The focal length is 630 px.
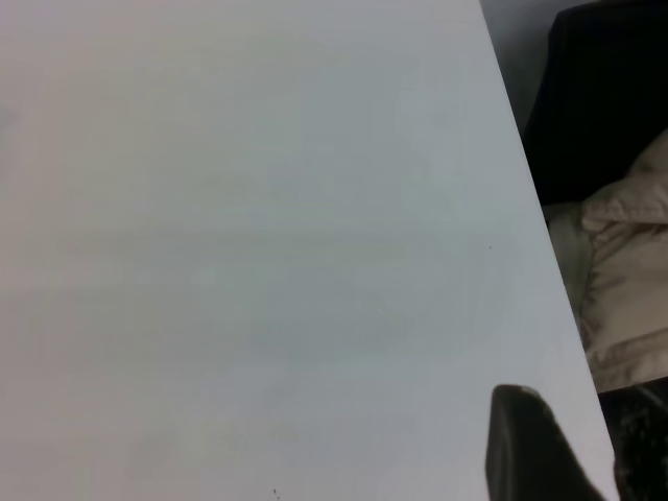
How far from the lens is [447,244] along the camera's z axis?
535 millimetres

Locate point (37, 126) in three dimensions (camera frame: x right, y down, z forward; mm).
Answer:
(-245, -109, 540)

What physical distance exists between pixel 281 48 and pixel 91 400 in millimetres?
373

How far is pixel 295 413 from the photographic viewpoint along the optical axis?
447mm

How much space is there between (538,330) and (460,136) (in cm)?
19.7

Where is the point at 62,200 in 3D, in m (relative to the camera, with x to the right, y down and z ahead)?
(-0.211, -0.044, 0.508)

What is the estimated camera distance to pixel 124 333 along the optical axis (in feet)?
1.510

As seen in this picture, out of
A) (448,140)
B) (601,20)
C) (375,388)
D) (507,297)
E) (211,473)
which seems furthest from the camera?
(601,20)

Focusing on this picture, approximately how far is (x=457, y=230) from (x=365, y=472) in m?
0.219

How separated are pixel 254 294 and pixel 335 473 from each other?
144mm

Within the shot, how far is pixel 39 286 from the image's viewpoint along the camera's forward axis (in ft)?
1.542

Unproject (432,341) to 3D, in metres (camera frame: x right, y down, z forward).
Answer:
(0.080, 0.066, 0.489)

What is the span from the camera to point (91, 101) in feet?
1.840

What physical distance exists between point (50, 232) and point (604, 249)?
0.574 metres

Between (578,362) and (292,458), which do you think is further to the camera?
(578,362)

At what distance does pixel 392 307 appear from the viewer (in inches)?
19.64

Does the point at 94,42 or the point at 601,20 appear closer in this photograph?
the point at 94,42

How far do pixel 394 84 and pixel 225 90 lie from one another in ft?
0.530

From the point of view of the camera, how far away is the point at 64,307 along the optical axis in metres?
0.464

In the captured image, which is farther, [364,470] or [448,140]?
[448,140]

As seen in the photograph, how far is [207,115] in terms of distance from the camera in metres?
0.570

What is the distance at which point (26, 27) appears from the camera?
0.595 metres

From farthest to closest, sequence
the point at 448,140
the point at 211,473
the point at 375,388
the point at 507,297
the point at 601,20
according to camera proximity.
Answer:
the point at 601,20 > the point at 448,140 > the point at 507,297 > the point at 375,388 > the point at 211,473
